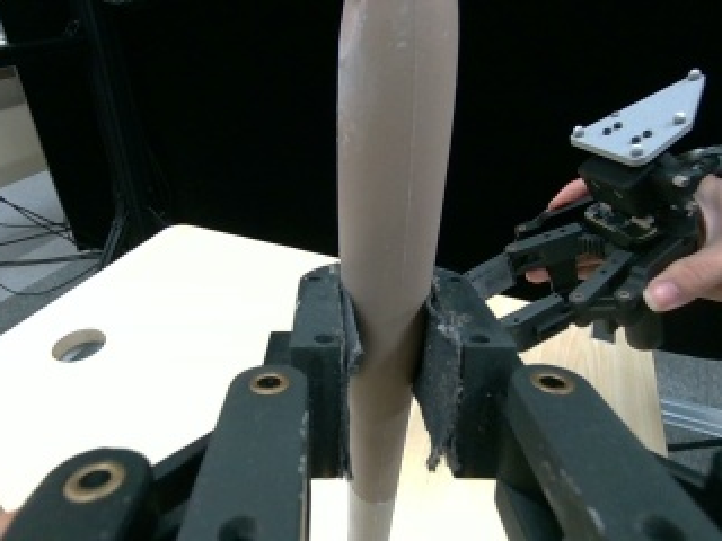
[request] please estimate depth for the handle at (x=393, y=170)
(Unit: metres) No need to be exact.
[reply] ~0.08 metres.
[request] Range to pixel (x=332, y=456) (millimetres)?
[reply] ~80 millimetres.
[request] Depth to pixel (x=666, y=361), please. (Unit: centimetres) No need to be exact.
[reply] ~138 centimetres.
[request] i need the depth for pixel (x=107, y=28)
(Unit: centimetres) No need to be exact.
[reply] ~122 centimetres.
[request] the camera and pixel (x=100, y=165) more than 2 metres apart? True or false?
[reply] False.
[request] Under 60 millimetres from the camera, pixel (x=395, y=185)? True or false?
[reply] False.
